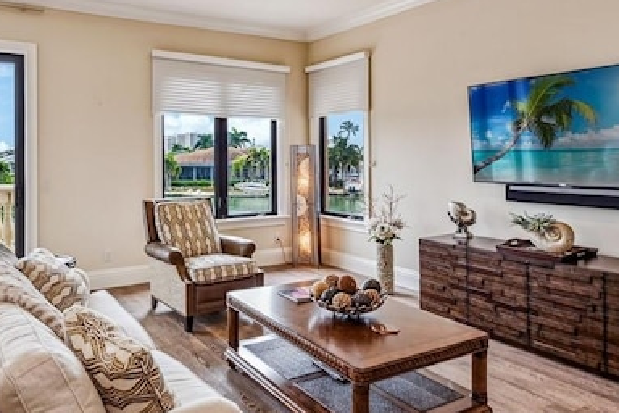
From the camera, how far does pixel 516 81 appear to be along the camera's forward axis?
382cm

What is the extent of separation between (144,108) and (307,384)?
3180 mm

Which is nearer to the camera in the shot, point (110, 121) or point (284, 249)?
point (110, 121)

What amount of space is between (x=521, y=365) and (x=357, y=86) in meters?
3.01

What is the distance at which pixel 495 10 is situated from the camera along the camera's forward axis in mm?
4020

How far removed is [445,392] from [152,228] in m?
2.47

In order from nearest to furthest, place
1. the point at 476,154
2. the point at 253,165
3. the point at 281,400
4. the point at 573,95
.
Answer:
the point at 281,400, the point at 573,95, the point at 476,154, the point at 253,165

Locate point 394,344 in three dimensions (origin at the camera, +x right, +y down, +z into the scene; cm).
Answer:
(36, 60, 238)

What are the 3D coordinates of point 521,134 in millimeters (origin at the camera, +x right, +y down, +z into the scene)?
(1522, -541, 3835)

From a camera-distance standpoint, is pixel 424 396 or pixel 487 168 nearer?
pixel 424 396

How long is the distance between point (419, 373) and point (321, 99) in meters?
3.45

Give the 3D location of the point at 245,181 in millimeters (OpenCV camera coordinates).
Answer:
(-745, -296, 5691)

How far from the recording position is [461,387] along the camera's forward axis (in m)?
2.92

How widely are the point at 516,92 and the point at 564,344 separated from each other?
1731mm

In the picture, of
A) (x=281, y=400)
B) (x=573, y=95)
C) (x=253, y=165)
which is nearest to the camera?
(x=281, y=400)

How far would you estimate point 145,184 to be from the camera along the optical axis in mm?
4857

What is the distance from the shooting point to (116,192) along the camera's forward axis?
470 cm

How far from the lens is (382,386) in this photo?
9.38ft

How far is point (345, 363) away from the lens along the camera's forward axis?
7.13ft

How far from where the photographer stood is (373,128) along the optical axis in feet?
17.0

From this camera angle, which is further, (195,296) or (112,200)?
(112,200)

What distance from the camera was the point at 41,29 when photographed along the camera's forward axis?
4143 millimetres

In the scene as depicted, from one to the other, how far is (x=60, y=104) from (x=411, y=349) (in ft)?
12.1
